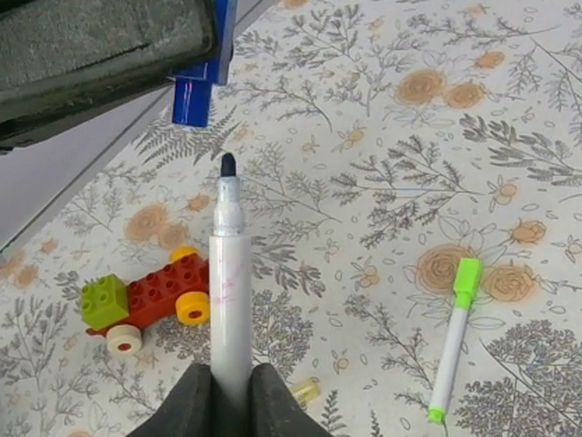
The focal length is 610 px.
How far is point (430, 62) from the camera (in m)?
0.505
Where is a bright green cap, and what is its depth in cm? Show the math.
Position in the image: (469, 264)
Edges: (460, 308), (473, 259)
Span in pixels = √((473 − 460)² + (308 − 259)²) = 51 px
Actual span ≈ 3.2 cm
Depth = focal length × actual span / span in pixels = 610 × 3.2 / 51 = 38.3 cm
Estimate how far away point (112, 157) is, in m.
0.682
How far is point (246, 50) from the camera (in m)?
0.634
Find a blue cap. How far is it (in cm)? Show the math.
Position in the image: (193, 92)
Edges: (189, 126), (194, 80)
Span in pixels = √((194 − 189)² + (126 − 80)²) = 46 px
Actual span ≈ 1.1 cm
Depth = focal length × actual span / span in pixels = 610 × 1.1 / 46 = 14.6 cm
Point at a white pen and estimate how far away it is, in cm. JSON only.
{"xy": [230, 254], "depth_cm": 12.8}
